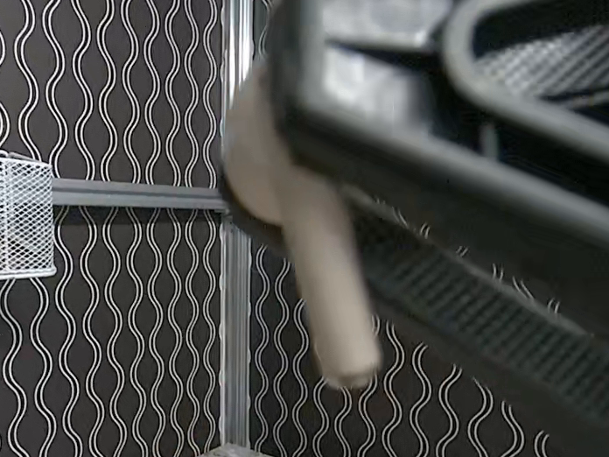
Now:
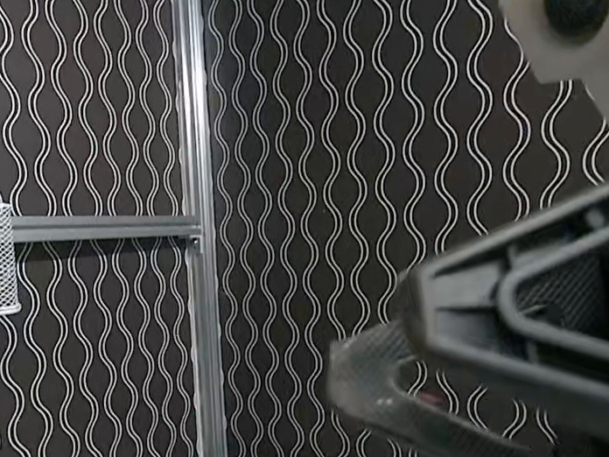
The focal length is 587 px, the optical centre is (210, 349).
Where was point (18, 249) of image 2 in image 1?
[56, 211]
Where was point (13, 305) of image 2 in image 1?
[48, 267]
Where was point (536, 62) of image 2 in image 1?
moved
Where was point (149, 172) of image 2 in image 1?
[189, 142]
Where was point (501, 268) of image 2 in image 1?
moved
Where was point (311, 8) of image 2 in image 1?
out of view
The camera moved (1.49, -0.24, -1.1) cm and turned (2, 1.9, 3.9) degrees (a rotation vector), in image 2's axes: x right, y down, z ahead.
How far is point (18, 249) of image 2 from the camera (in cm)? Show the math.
Same point in image 1: (56, 211)
Lens distortion: small, but non-square pixels can throw off triangulation
Estimated depth ~ 78.0 cm
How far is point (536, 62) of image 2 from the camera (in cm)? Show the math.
Same point in image 1: it moved, so can't triangulate
Estimated depth ~ 16.2 cm
